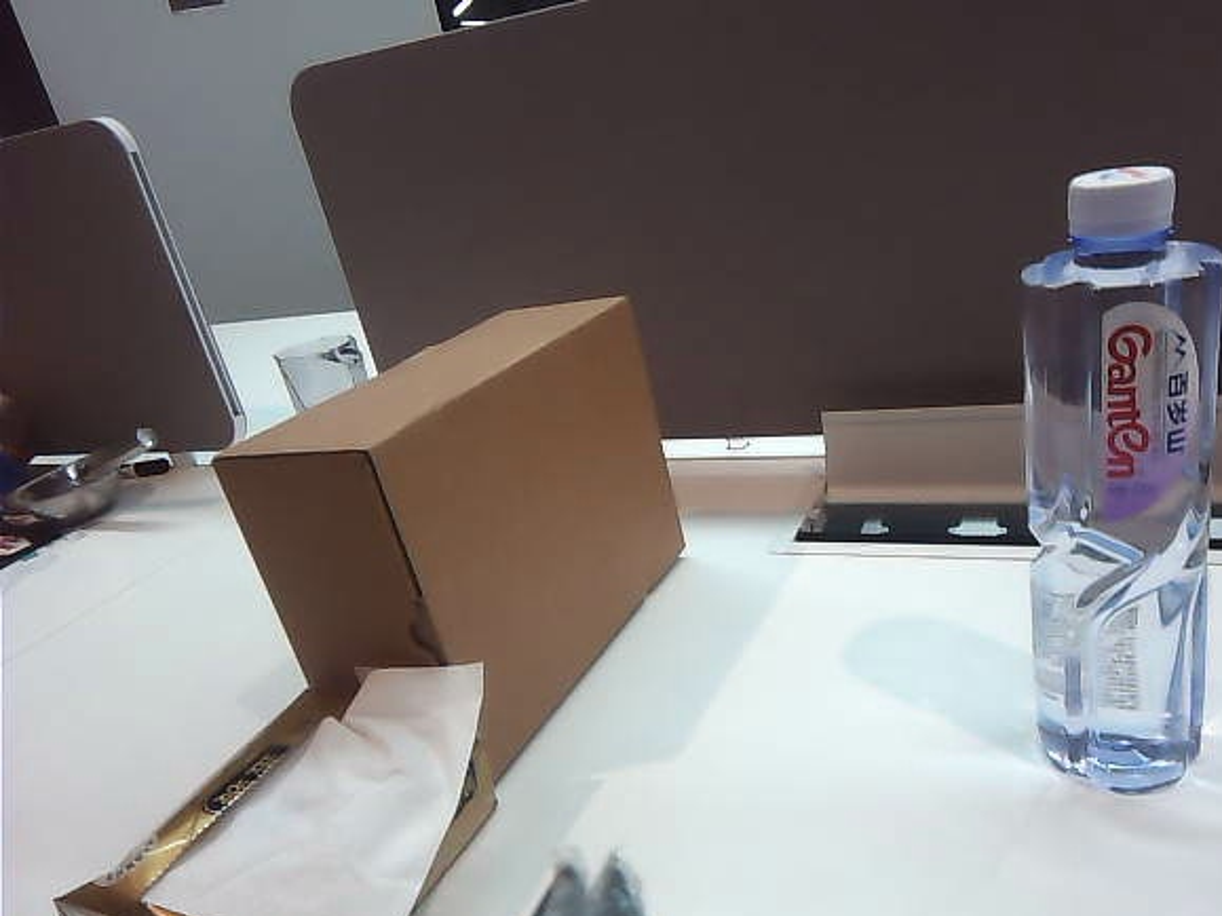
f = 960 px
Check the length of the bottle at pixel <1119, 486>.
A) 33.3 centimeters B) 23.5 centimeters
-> B
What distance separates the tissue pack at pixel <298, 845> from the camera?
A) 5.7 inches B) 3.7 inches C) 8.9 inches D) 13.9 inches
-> D
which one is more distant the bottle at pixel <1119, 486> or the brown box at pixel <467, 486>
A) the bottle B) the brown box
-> B
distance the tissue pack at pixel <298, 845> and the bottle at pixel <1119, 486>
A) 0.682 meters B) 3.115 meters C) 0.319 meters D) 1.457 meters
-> C
